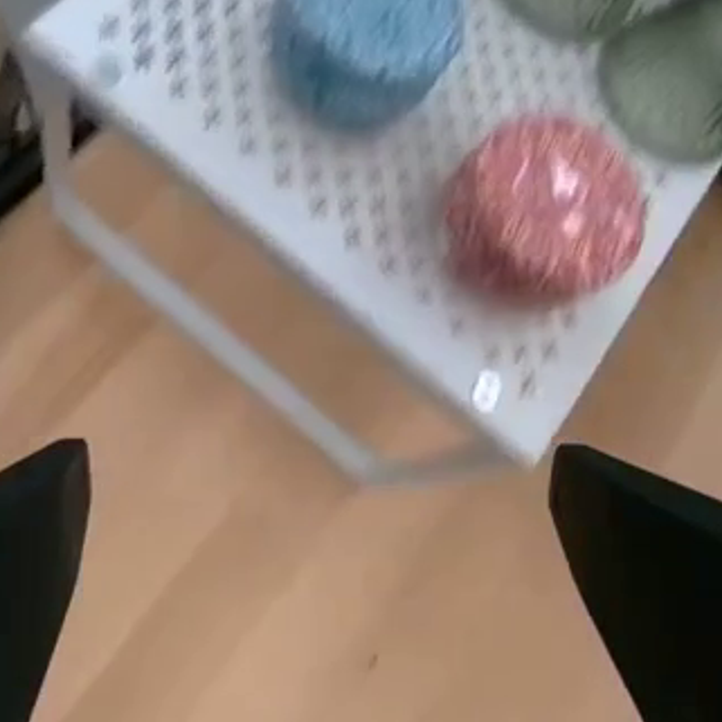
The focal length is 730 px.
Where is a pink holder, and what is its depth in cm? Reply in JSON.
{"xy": [545, 203], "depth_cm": 22.7}
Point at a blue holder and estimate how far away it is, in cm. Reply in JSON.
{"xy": [369, 30], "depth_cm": 22.6}
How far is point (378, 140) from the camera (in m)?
0.27
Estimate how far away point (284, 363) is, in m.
0.40
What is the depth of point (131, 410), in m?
0.38
